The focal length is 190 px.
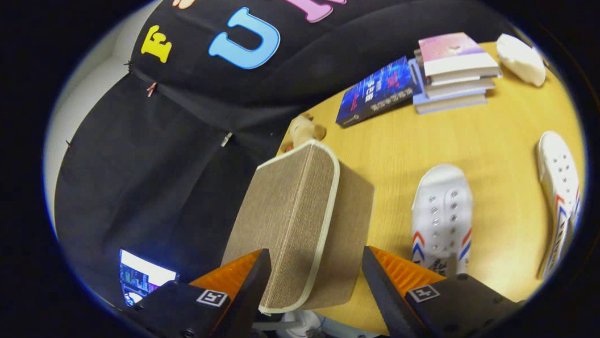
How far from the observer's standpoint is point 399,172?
31.9 centimetres

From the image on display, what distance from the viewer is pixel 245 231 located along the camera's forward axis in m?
0.295

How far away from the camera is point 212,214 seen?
3.177ft

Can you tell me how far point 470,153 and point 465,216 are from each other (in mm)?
136

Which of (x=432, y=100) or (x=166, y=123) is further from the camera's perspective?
(x=166, y=123)

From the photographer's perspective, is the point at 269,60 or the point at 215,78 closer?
the point at 269,60

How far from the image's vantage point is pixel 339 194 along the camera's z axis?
10.65 inches

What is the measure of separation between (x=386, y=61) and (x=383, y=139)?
1.491 ft

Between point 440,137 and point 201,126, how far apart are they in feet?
4.011

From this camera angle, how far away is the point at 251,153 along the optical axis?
121.5cm

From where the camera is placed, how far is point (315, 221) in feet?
0.739

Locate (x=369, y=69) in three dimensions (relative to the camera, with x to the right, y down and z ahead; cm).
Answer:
(26.6, -46.7, 61.8)

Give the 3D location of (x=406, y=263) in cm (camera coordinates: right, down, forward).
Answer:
(6.9, 7.2, 9.4)

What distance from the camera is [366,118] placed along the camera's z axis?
0.483 m

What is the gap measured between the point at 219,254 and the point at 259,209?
881 mm

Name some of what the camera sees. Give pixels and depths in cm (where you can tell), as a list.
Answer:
- small plush toy [304, 129]: 62.7 cm
- beige fabric storage box lid [295, 220]: 21.1 cm
- wooden table [494, 135]
- white canvas shoe [442, 214]
- blue book [378, 92]: 40.2 cm
- lit screen [142, 277]

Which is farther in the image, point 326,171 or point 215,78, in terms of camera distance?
point 215,78

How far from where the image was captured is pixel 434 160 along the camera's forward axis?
26.8cm
